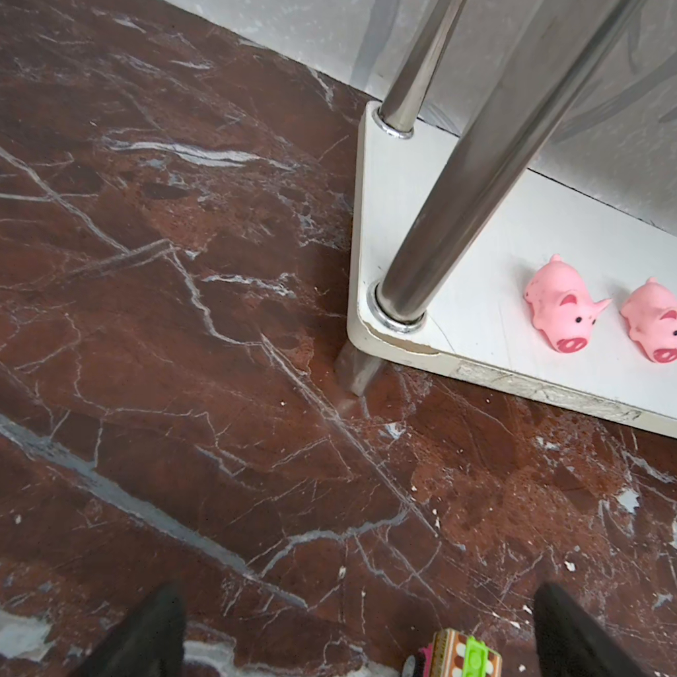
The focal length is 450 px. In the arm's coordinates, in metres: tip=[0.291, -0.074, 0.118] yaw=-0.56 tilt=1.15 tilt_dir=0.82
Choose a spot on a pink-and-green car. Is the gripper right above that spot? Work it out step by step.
Pink-and-green car: pixel (453, 669)
Where the gripper would land: (254, 664)
Error right in the picture ~ 0.070 m
Error up in the picture ~ -0.004 m
Picture right, in the arm's axes = (cos(yaw), sin(yaw)) = (cos(-0.56), sin(-0.56)) = (0.847, -0.531)
Picture up, in the arm's axes = (-sin(yaw), cos(yaw)) = (0.531, 0.847)
Move = error right * picture right + error up * picture up = 0.070 * (0.847, -0.531) + (-0.004) * (0.531, 0.847) = (0.057, -0.041) m
New position = tip + move = (0.291, -0.074) + (0.057, -0.041) = (0.348, -0.115) m
Distance to move = sqrt(0.057**2 + (-0.041)**2) = 0.070 m
Lined up (within 0.02 m)? 0.070 >= 0.02, so no
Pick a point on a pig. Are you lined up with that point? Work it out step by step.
Pig: pixel (559, 298)
Where the gripper would land: (254, 664)
Error right in the picture ~ 0.119 m
Error up in the picture ~ 0.145 m
Picture right, in the arm's axes = (cos(yaw), sin(yaw)) = (cos(-0.56), sin(-0.56)) = (0.847, -0.531)
Picture up, in the arm's axes = (-sin(yaw), cos(yaw)) = (0.531, 0.847)
Move = error right * picture right + error up * picture up = 0.119 * (0.847, -0.531) + 0.145 * (0.531, 0.847) = (0.178, 0.060) m
New position = tip + move = (0.291, -0.074) + (0.178, 0.060) = (0.469, -0.014) m
Distance to move = sqrt(0.178**2 + 0.060**2) = 0.188 m
Lined up (within 0.02 m)? 0.188 >= 0.02, so no
